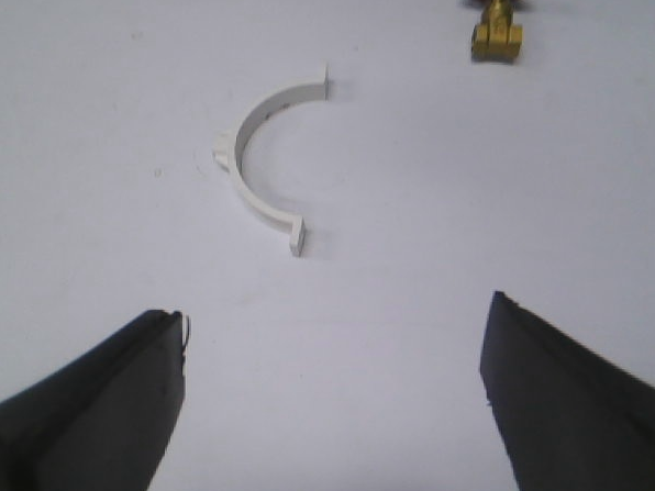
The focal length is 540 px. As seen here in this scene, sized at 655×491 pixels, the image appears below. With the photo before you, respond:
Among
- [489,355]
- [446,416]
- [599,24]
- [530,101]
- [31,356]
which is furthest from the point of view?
[599,24]

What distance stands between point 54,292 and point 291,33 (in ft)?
0.858

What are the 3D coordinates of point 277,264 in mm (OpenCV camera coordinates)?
(-33, 12, 353)

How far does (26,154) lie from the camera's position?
398mm

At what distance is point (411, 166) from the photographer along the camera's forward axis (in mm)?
375

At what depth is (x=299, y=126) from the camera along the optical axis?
0.395 meters

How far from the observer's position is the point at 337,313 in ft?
1.104

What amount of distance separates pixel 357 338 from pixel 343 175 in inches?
4.56

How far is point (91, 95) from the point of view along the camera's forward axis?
0.417 meters

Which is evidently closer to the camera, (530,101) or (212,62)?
(530,101)

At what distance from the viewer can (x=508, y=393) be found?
10.7 cm

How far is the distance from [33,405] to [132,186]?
1.080 feet

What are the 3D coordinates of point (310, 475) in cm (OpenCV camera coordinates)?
(-0.9, 12.5, 30.2)

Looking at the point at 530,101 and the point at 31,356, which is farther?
the point at 530,101

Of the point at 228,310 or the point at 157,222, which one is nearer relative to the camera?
the point at 228,310

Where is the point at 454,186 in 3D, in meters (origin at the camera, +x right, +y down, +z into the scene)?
(0.087, -0.041, 0.366)

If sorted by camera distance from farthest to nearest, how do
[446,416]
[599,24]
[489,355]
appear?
[599,24] > [446,416] > [489,355]

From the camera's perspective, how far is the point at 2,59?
438 millimetres

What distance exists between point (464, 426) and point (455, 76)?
249 mm

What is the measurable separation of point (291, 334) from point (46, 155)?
9.01 inches

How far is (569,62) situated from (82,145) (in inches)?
14.52

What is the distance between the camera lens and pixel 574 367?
8.7 centimetres

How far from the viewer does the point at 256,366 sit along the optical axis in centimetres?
32.7
